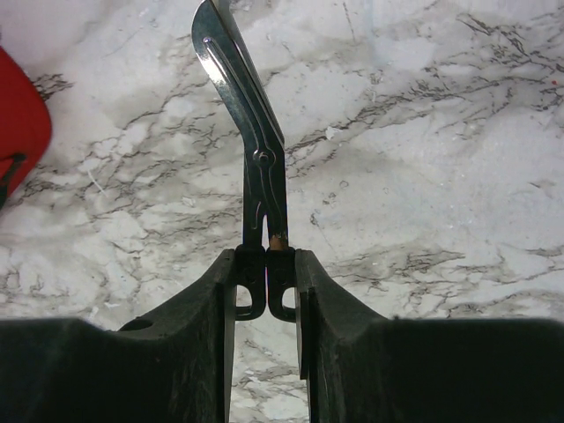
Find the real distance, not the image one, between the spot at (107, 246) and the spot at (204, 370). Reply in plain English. It's about 276mm.
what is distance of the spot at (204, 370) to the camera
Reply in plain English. Roughly 71mm.
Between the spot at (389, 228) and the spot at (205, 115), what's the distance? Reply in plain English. Estimated: 152mm.
